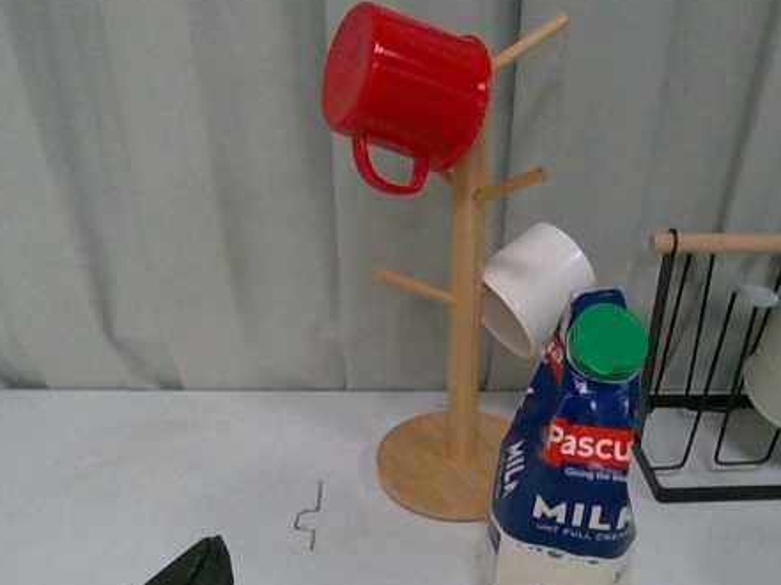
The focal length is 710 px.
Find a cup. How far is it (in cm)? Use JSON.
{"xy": [404, 91], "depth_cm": 35.7}
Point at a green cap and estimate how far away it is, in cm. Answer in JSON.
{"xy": [606, 335], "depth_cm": 28.6}
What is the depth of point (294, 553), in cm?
46.4
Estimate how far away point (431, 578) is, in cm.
44.7
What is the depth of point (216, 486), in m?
0.521
